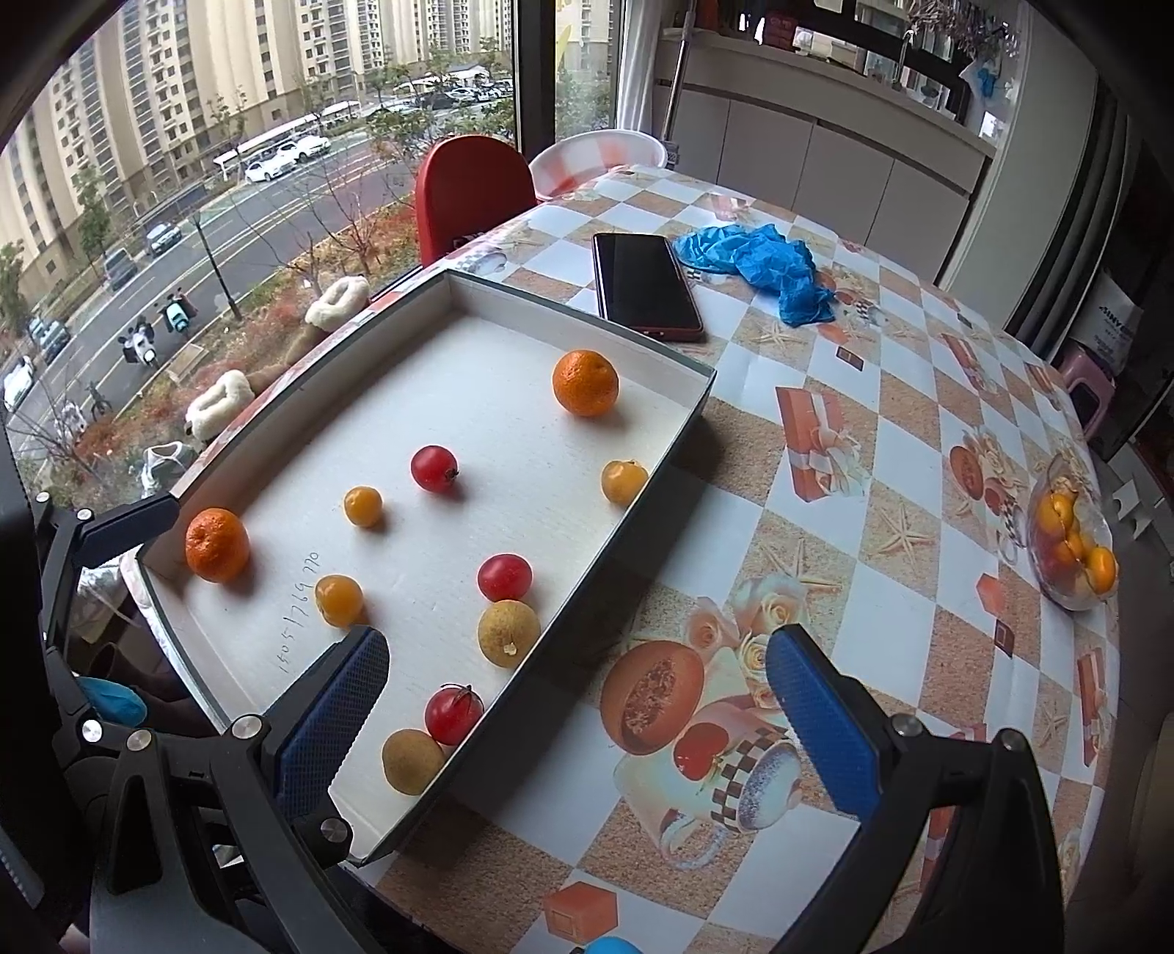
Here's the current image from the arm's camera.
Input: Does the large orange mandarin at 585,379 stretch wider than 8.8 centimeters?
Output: no
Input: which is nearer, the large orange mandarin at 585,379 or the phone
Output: the large orange mandarin
